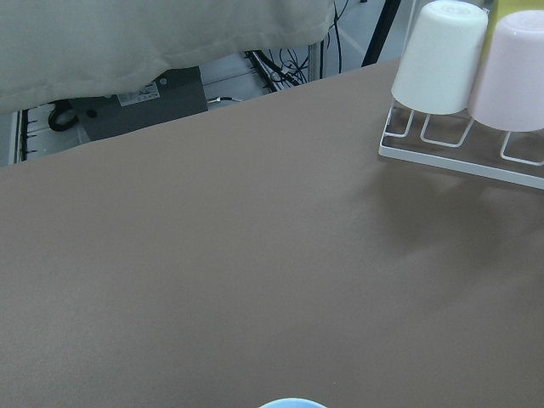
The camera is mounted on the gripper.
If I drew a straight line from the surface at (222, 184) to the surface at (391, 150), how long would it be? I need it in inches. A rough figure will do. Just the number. 8
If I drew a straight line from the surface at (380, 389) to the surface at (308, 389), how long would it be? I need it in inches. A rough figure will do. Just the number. 2
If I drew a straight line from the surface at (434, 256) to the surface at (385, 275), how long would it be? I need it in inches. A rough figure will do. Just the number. 2
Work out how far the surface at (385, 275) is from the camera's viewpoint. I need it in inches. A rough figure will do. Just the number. 14
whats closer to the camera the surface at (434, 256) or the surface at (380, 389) surface at (380, 389)
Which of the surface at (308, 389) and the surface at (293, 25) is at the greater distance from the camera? surface at (293, 25)
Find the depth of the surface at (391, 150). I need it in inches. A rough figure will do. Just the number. 18
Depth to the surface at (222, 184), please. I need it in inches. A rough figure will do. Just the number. 18
